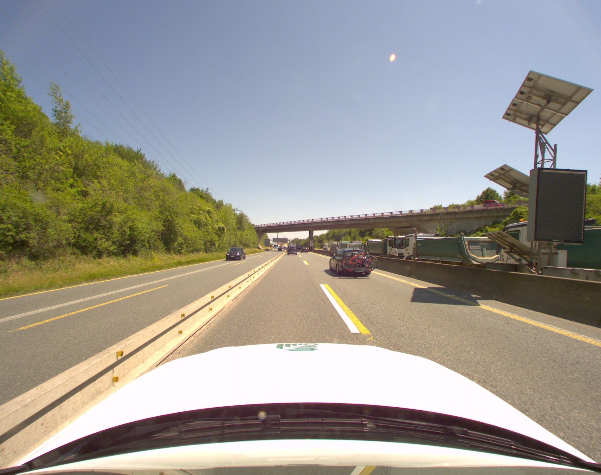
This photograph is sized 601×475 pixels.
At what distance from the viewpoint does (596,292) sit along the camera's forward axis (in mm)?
5259

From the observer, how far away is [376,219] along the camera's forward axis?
211 ft

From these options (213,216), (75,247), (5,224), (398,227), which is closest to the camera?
(5,224)

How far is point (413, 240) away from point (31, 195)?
2473 centimetres

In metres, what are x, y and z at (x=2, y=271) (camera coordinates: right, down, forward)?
(-12.96, 1.48, 10.87)

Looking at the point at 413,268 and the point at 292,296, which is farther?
the point at 413,268

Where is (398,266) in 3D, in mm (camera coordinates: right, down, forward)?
(5578, 1653, 15001)

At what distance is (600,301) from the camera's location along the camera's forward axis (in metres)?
5.18

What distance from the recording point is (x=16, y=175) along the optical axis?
14.6 metres

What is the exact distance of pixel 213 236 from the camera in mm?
38498

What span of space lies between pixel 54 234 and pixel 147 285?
7815 millimetres

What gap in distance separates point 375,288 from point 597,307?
5.14 meters

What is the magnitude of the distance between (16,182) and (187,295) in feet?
58.1

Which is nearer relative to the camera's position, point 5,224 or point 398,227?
point 5,224

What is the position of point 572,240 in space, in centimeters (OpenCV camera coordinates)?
(761, 10, 749)

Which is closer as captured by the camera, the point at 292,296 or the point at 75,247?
the point at 292,296

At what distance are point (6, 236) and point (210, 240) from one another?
28.5 m

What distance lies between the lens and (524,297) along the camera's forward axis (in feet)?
22.2

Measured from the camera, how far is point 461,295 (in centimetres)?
798

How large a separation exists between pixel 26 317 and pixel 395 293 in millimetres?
9490

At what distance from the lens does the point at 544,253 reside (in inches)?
318

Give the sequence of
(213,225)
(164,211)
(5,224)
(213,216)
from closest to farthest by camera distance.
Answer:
1. (5,224)
2. (164,211)
3. (213,225)
4. (213,216)

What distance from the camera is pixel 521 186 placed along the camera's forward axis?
8.84 meters
